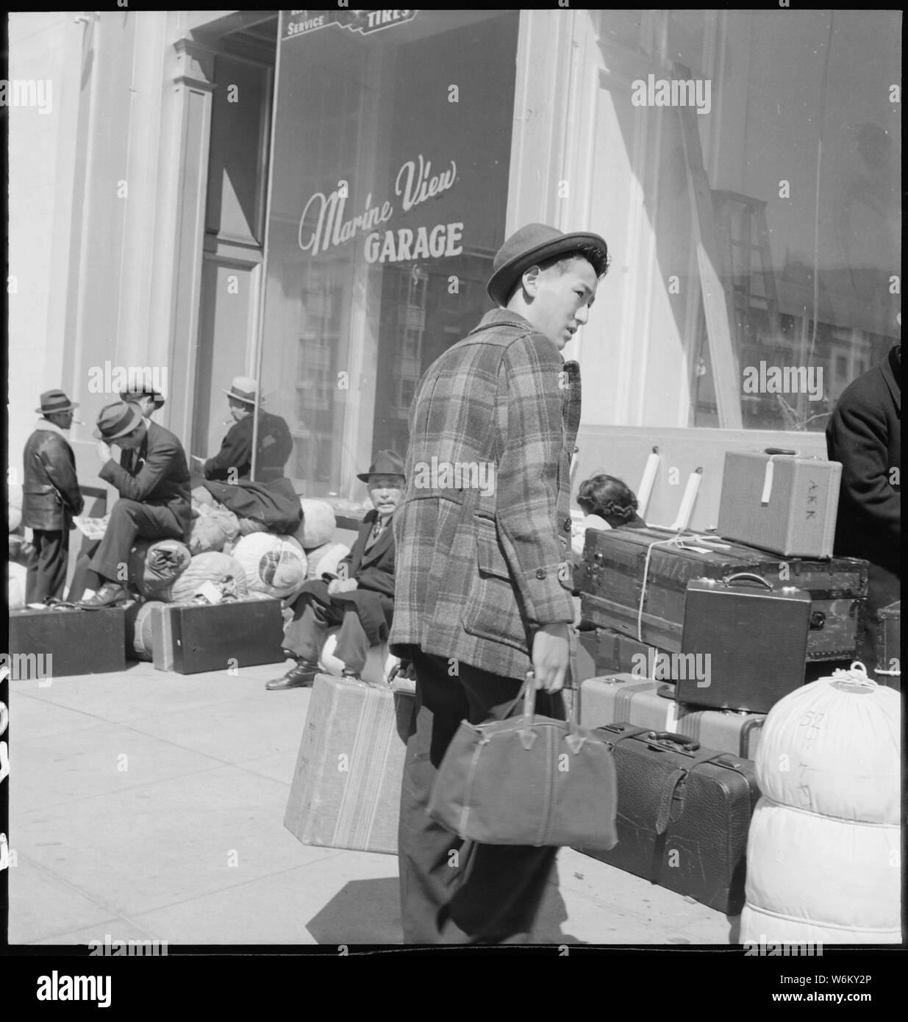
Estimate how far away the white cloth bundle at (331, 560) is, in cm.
839.8
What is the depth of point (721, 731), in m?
4.27
